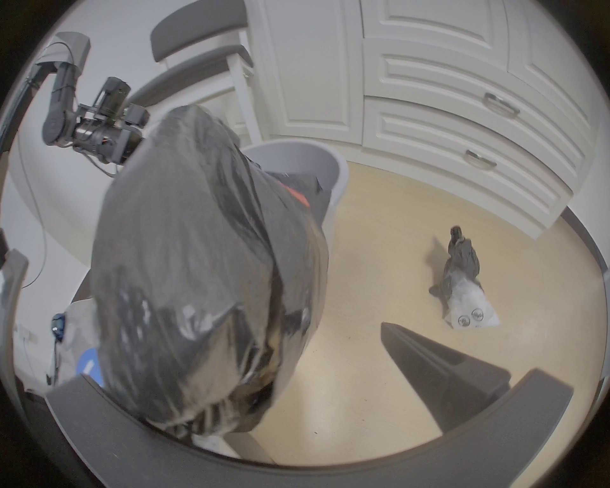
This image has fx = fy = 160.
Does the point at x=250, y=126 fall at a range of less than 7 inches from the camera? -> no
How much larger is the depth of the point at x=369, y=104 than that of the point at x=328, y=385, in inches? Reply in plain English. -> Depth-wise, the point at x=369, y=104 exceeds the point at x=328, y=385 by 7 inches.
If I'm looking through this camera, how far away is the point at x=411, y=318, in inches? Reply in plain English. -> The point at x=411, y=318 sits 11 inches from the camera.
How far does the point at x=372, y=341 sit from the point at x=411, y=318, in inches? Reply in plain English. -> The vector from the point at x=411, y=318 to the point at x=372, y=341 has a length of 4 inches.
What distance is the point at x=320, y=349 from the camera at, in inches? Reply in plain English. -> Looking through the camera, the point at x=320, y=349 is about 11 inches away.
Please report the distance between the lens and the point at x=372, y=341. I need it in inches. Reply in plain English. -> The point at x=372, y=341 has a depth from the camera of 11 inches.
